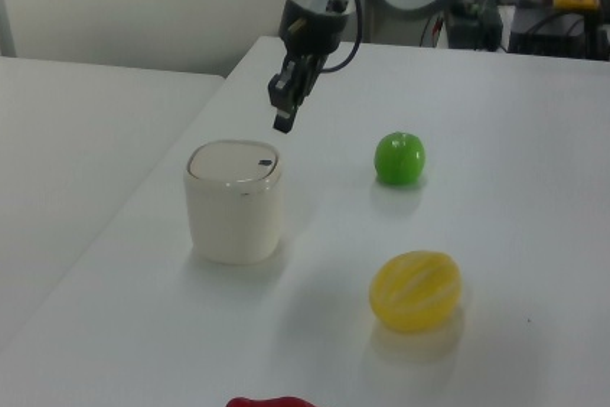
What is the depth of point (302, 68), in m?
1.039
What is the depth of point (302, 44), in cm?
101.1
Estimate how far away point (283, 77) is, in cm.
103.3
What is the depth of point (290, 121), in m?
1.113
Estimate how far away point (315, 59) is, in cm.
106.5
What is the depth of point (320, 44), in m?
1.009
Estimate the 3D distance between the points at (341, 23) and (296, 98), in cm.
11.4
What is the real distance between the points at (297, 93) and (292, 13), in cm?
10.6
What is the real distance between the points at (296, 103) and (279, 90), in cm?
6.2
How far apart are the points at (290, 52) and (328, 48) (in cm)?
4.3
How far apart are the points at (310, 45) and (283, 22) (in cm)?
4.4
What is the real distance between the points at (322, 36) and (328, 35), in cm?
0.7
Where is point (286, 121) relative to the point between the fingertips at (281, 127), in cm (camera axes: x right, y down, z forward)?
0.3, -0.3, -2.5
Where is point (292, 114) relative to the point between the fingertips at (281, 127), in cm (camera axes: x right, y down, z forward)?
1.0, -1.2, -2.7
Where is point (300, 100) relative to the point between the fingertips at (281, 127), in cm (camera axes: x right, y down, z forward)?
2.1, -2.9, -3.3
